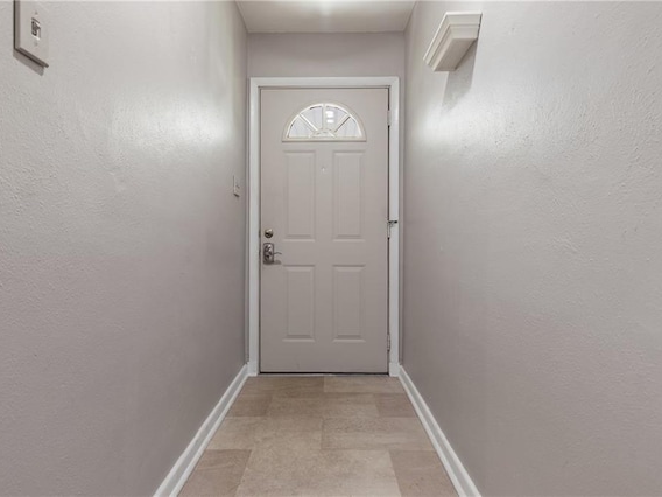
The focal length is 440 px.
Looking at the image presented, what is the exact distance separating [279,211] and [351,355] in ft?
3.75

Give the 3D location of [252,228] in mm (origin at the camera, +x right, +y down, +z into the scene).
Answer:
(-553, -143, 3060)

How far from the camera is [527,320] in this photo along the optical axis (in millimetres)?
1164

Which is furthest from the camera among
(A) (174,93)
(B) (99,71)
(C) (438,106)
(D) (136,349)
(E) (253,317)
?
(E) (253,317)

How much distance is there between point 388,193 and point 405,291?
0.69 metres

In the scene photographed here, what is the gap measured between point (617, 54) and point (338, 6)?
2.31m

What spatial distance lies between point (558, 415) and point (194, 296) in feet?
4.57

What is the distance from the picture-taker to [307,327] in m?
3.12

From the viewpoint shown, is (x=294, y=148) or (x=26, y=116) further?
(x=294, y=148)

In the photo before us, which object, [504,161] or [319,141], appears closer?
[504,161]

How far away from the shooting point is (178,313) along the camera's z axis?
5.45 ft

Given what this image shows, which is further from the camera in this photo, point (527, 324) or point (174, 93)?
point (174, 93)

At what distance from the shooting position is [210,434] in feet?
6.77

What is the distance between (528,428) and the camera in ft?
3.80

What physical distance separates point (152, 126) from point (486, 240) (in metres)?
1.15

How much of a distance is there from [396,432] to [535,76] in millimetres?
1720

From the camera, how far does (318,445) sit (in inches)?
79.9

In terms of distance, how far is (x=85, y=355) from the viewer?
102 centimetres

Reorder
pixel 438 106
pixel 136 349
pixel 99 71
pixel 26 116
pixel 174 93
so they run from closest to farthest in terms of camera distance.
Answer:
pixel 26 116 < pixel 99 71 < pixel 136 349 < pixel 174 93 < pixel 438 106

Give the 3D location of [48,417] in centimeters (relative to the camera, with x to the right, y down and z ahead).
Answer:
(-58, 35, 89)

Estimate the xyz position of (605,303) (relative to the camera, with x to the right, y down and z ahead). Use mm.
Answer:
(517, 104, 840)

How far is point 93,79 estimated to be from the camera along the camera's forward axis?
1.04m

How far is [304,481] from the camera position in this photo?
1.73 m
